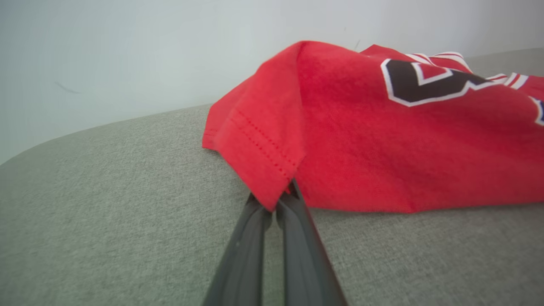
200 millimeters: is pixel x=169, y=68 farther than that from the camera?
yes
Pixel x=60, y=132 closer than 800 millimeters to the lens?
yes
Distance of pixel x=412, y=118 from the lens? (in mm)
approx. 128 millimeters
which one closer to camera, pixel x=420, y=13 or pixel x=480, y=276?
pixel x=480, y=276
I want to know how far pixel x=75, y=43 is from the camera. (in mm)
approx. 307 millimeters
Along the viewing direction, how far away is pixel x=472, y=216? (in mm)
approx. 118 millimeters
